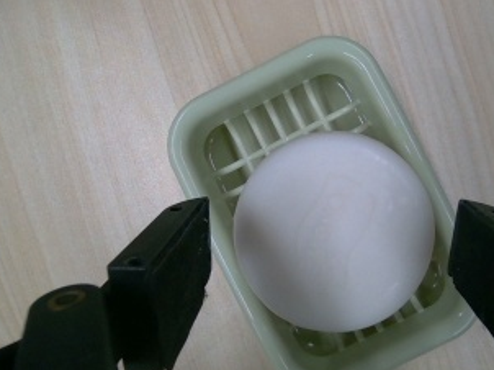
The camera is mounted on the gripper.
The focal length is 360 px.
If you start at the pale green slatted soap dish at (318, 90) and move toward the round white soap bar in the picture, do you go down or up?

down

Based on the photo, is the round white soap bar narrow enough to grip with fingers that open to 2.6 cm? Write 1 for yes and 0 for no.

0

